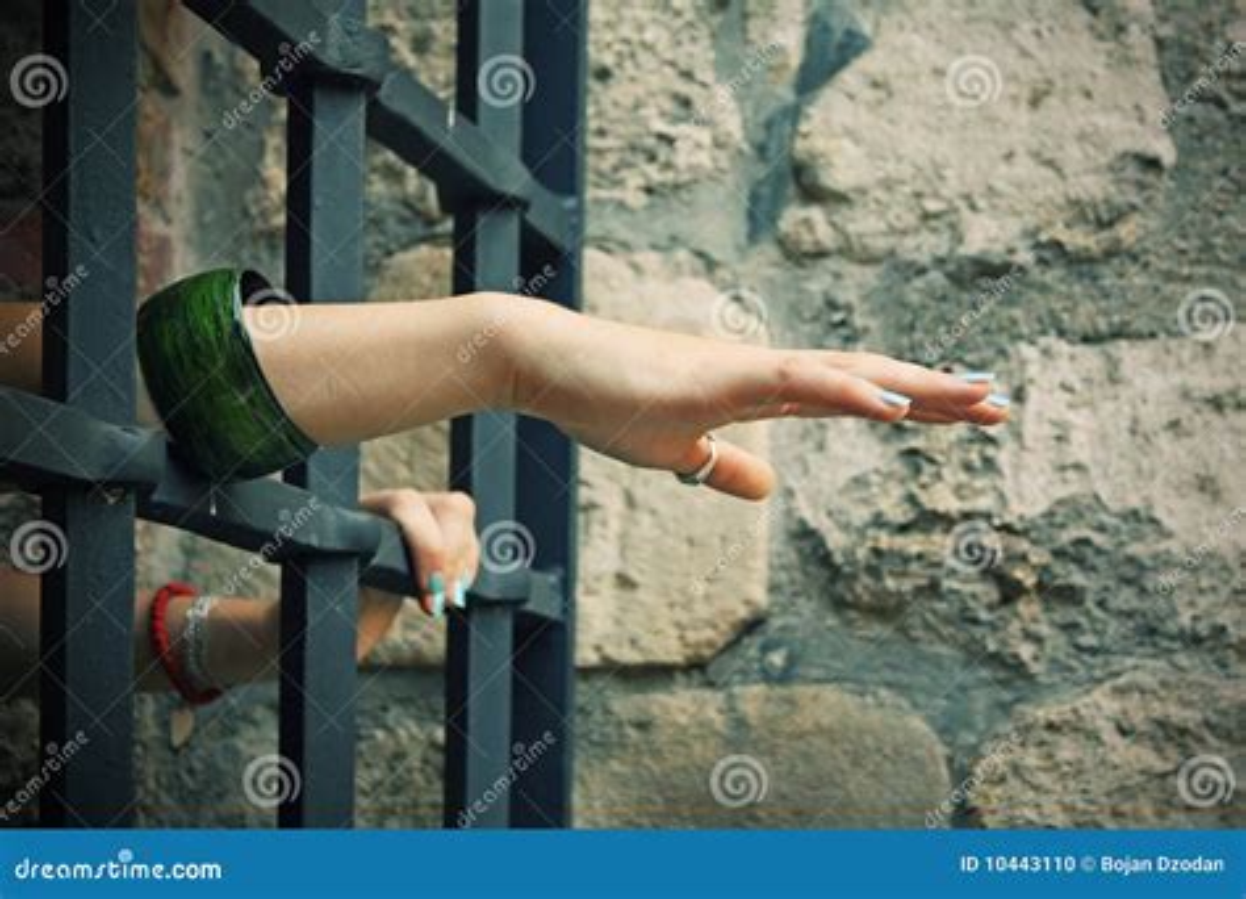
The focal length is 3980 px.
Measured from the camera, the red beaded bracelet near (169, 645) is 68.4 in away.
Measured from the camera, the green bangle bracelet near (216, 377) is 59.6 in away.
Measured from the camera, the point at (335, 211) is 63.6 in away.
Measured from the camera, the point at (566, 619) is 75.2 in away.
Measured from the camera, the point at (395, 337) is 60.5 in away.
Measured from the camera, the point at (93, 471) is 57.0 in away.
